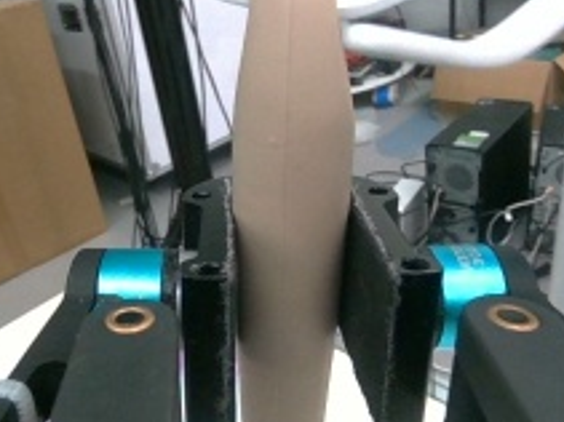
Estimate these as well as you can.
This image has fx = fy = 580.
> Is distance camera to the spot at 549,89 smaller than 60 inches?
No.
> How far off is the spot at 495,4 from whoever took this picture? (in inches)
Approx. 129.8 inches.
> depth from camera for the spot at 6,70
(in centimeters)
Approx. 183.1 centimeters.
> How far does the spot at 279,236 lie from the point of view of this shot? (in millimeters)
Approx. 92 millimeters.
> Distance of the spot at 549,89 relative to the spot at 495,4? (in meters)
Approx. 1.113 meters.
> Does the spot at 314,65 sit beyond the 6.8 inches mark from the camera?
No.
